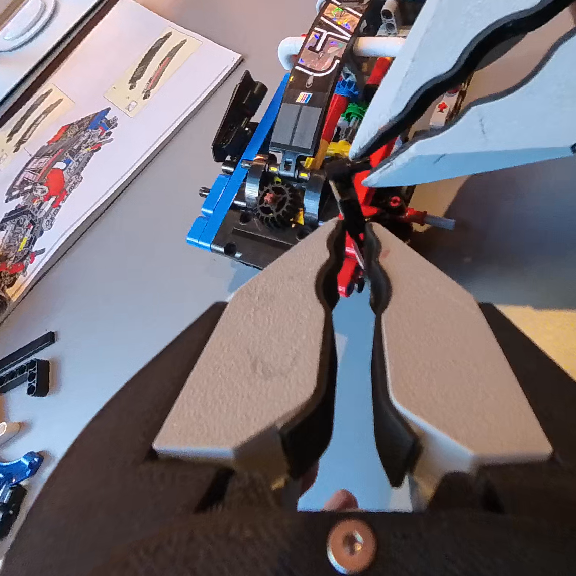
The open instruction booklet near (x=83, y=147) appears at a camera distance of 35.3 centimeters.
The range from the camera to the part-built lego car model near (x=312, y=105) is 16.9 centimeters.
The actual distance between the part-built lego car model near (x=312, y=105) and the spot at pixel (x=28, y=18) is close to 47.4 centimeters.
Comparing the spot at pixel (x=366, y=473) and the spot at pixel (x=336, y=254), the more distant object is the spot at pixel (x=366, y=473).
The z-distance from the camera to the spot at pixel (x=32, y=561) is 6.1 centimeters.
The scene depth at the spot at pixel (x=221, y=428) is 7.2 centimeters.
Between the spot at pixel (x=28, y=18) and the spot at pixel (x=63, y=154), the nearer to the camera turns out to be the spot at pixel (x=63, y=154).
